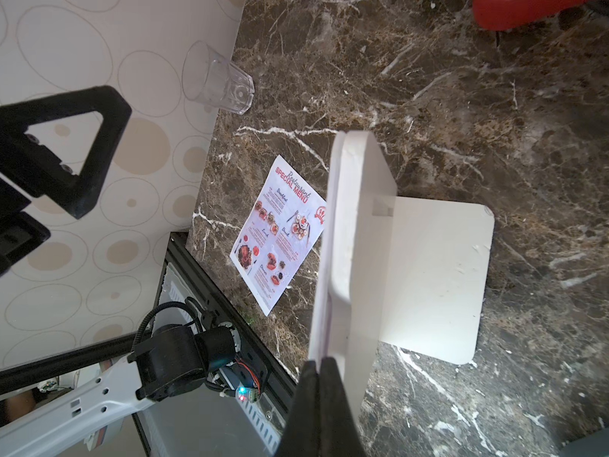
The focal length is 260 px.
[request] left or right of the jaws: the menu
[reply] Left.
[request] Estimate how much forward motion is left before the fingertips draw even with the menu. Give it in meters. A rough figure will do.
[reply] Around 0.30 m to go.
